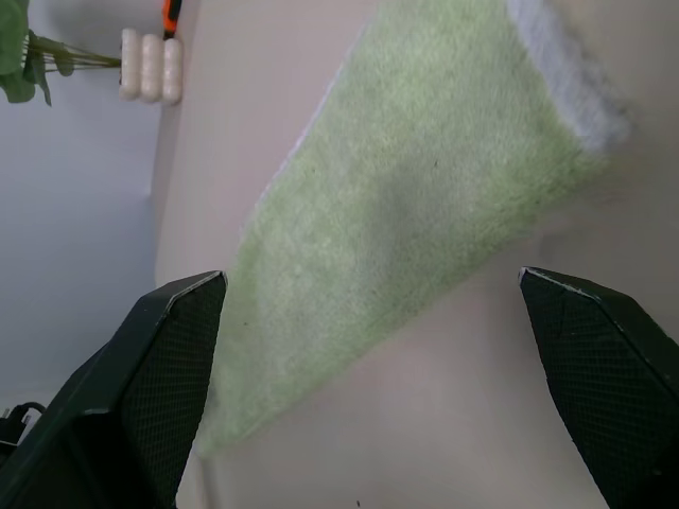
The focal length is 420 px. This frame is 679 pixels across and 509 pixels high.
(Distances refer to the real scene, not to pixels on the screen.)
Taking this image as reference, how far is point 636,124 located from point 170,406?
0.11m

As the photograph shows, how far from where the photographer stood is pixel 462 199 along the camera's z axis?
0.437 ft

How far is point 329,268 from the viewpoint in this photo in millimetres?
206

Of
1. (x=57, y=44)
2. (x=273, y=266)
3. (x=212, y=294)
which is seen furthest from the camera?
(x=57, y=44)

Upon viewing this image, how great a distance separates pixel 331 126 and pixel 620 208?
0.14m

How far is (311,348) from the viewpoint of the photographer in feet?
0.75

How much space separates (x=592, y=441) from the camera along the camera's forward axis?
73 millimetres

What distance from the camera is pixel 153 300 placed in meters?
0.07

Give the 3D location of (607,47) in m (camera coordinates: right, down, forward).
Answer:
(0.063, -0.048, 0.097)

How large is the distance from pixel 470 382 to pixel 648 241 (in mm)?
65

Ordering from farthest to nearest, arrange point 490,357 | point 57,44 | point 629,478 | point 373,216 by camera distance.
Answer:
point 57,44
point 373,216
point 490,357
point 629,478

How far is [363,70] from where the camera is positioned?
0.18 meters

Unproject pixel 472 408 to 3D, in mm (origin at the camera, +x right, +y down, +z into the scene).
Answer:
(42, 49, 130)

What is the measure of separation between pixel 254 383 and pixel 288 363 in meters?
0.06

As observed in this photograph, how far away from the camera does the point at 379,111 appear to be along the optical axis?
0.568 ft

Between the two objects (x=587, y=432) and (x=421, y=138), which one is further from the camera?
(x=421, y=138)

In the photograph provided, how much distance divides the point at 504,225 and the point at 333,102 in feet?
0.39

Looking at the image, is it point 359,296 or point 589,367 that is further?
point 359,296

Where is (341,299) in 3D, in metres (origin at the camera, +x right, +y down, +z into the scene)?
(0.002, 0.023, 0.199)

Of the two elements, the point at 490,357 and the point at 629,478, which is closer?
the point at 629,478

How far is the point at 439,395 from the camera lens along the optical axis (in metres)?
0.15

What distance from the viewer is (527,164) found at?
112 mm
